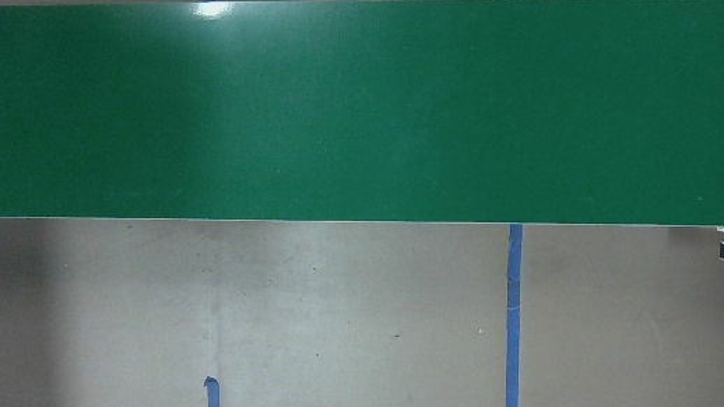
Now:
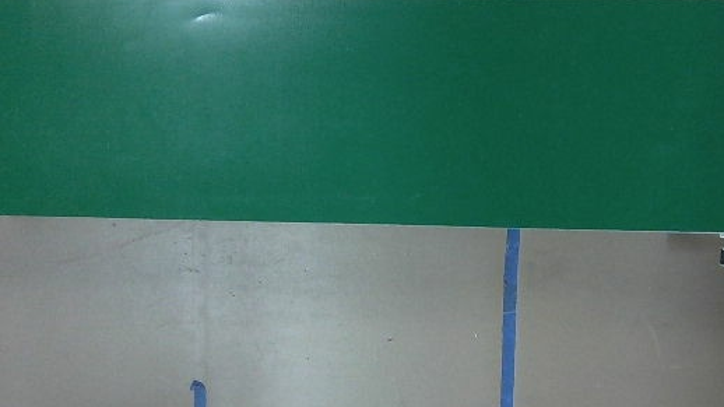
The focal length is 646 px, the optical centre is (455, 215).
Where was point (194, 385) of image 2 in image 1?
[208, 381]
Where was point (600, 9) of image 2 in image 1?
[594, 9]
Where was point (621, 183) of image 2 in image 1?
[618, 179]
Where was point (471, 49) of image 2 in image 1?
[470, 50]
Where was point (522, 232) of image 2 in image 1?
[524, 229]
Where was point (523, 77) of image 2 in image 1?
[520, 77]
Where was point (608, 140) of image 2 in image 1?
[605, 137]
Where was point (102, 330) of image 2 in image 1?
[120, 329]
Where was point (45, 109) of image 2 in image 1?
[63, 116]
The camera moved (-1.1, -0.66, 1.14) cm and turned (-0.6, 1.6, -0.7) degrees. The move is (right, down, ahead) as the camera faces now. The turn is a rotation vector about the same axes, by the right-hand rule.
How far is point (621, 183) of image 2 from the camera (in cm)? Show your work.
Same point in image 1: (618, 179)
Lens distortion: small
Corrected for the turn = (618, 179) rotated by (0.6, -1.6, 0.7) degrees = (600, 174)
Disparity in x = 600 − 621 = -21 px
Pixels from centre = 600 − 455 = 145 px
Depth = (focal length × move right − pixels from centre × move ahead) ÷ disparity = (646 × (-1.1) − 145 × 1.14) ÷ (-21) = (-710.6 − 165.3) ÷ (-21) = -875.9 ÷ (-21) = 41.7 cm
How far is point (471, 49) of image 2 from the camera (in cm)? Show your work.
Same point in image 1: (470, 50)
Lens distortion: small
Corrected for the turn = (470, 50) rotated by (0.6, -1.6, 0.7) degrees = (454, 43)
Disparity in x = 454 − 471 = -17 px
Pixels from centre = 454 − 455 = -1 px
Depth = (focal length × move right − pixels from centre × move ahead) ÷ disparity = (646 × (-1.1) − (-1) × 1.14) ÷ (-17) = (-710.6 − (-1.14)) ÷ (-17) = -709.46 ÷ (-17) = 41.7 cm
